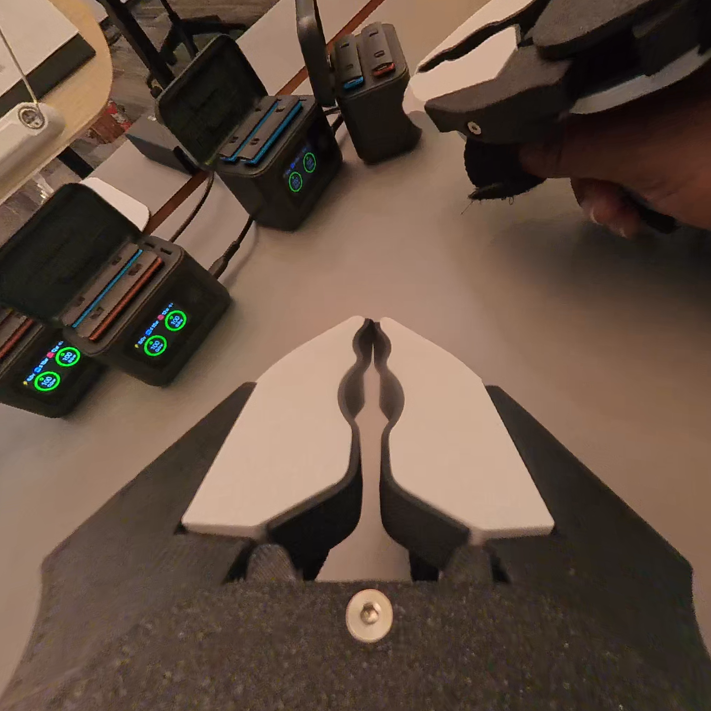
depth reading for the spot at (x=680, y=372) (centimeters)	14.9
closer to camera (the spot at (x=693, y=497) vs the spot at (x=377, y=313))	spot at (x=693, y=497)
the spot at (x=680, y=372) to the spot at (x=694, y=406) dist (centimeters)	1.5
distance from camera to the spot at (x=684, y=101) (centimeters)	10.4
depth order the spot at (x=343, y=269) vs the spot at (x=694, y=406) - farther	spot at (x=343, y=269)
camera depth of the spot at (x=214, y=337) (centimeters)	25.4
